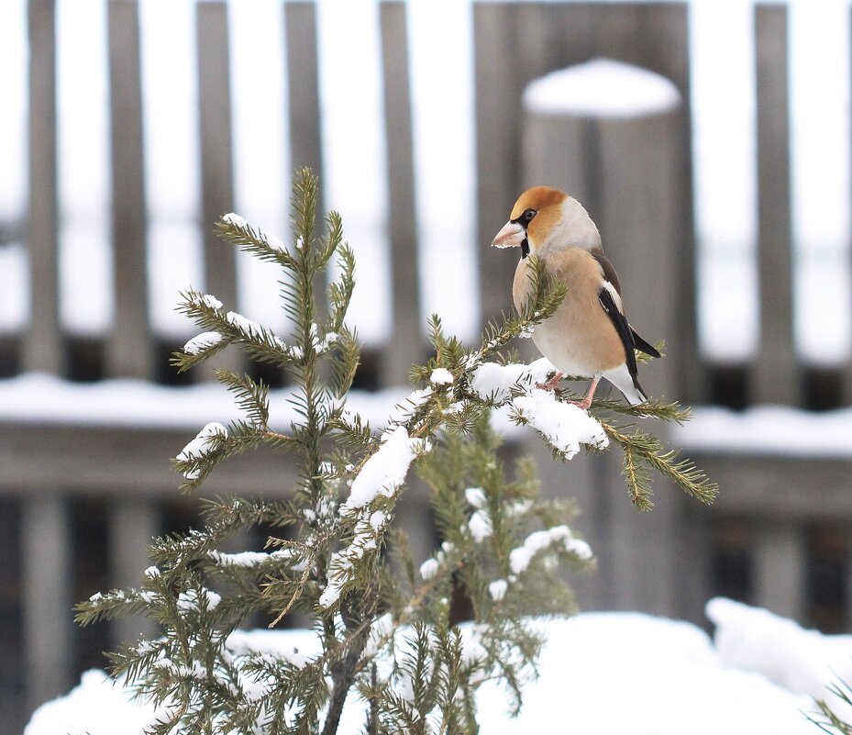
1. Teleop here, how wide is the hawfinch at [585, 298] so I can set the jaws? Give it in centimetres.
8
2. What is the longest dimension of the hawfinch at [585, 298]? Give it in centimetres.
17
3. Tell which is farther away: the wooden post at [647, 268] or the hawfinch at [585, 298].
wooden post
